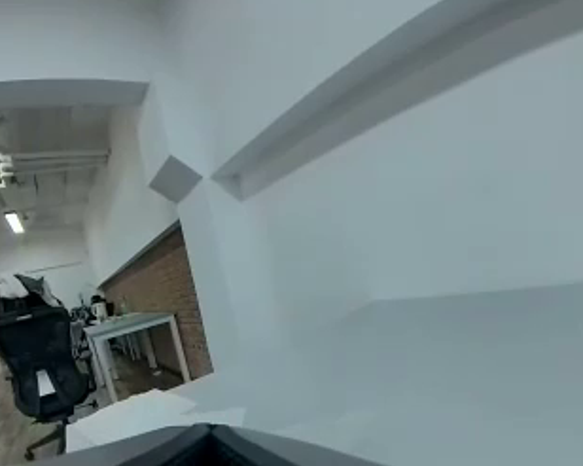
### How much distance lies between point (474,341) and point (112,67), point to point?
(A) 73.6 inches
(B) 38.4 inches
A

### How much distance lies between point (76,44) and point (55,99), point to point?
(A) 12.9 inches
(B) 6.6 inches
A

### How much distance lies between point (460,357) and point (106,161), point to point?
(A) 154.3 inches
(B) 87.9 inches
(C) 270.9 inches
A

